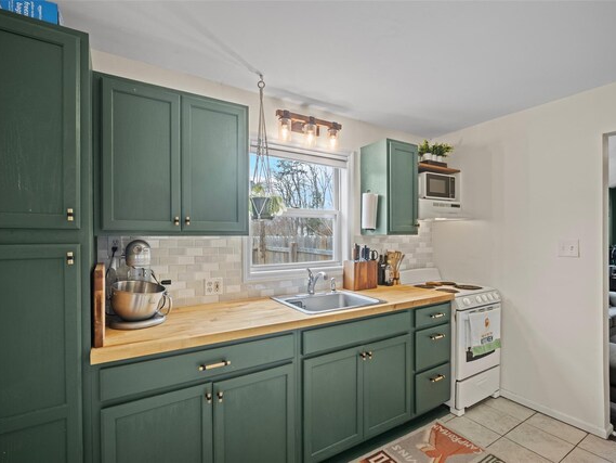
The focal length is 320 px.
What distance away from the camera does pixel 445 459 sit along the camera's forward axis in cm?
211

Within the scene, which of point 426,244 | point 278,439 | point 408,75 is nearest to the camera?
point 278,439

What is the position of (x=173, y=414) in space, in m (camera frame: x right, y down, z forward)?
(-0.62, 0.85, 1.48)

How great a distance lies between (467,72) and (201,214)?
6.38ft

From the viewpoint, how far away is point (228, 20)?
5.30 ft

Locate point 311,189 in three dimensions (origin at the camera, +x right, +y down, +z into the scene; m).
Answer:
(0.03, -0.38, 2.89)

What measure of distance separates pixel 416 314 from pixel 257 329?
1.30 metres

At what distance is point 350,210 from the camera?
9.79 feet

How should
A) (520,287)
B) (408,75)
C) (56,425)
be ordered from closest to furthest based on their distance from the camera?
1. (56,425)
2. (408,75)
3. (520,287)

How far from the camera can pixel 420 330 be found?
2.45m

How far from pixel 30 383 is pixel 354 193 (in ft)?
8.32

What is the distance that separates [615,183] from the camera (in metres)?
7.10

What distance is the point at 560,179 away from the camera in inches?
103

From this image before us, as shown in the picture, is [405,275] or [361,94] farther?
[405,275]

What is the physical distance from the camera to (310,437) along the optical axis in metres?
1.90

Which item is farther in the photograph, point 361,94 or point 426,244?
point 426,244

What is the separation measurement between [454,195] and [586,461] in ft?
7.21

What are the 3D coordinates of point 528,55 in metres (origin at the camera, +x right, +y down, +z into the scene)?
(1.32, -1.05, 1.97)

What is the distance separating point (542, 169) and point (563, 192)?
25 cm

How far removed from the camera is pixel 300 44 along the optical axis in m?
1.83

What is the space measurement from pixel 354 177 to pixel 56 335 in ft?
8.07

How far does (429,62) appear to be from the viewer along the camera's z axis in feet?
6.64

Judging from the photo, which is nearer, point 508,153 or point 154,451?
point 154,451
